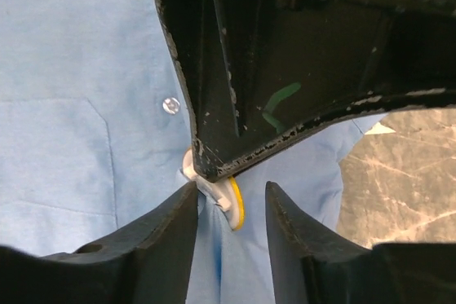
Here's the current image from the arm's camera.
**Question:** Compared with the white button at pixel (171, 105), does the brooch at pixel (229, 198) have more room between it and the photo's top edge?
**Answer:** Yes

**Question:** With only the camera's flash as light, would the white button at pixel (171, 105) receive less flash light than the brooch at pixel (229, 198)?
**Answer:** Yes

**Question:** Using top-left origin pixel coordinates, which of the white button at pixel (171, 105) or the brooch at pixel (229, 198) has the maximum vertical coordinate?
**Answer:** The brooch

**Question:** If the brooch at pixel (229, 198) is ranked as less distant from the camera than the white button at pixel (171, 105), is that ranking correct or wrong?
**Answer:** Correct

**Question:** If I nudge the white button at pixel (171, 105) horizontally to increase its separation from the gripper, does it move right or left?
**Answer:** Left

